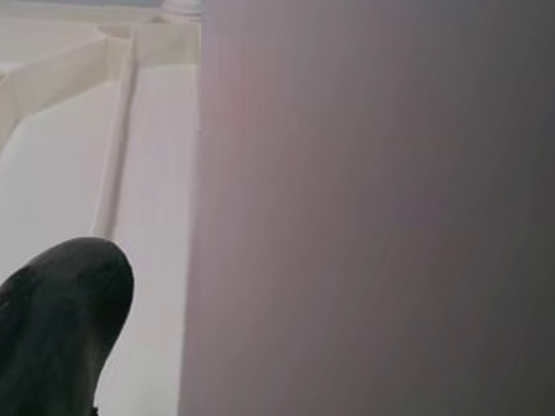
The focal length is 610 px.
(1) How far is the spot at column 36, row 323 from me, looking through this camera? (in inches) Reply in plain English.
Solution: The depth is 2.6 inches.
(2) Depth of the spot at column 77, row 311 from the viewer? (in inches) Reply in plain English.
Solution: It's 2.9 inches away.
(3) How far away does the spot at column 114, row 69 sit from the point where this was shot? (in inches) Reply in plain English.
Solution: 14.1 inches, roughly.
